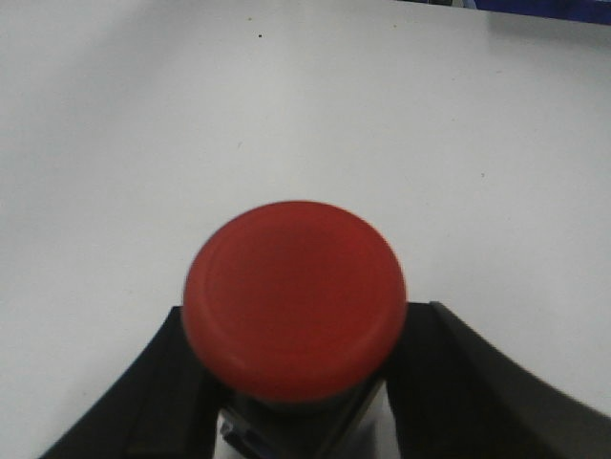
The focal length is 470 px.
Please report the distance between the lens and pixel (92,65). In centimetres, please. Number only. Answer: 24.5
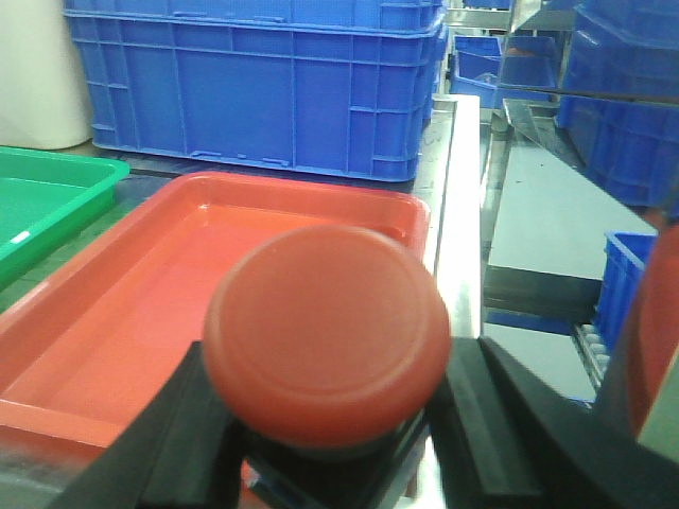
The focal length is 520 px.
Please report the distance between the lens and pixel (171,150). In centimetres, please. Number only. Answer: 64.9
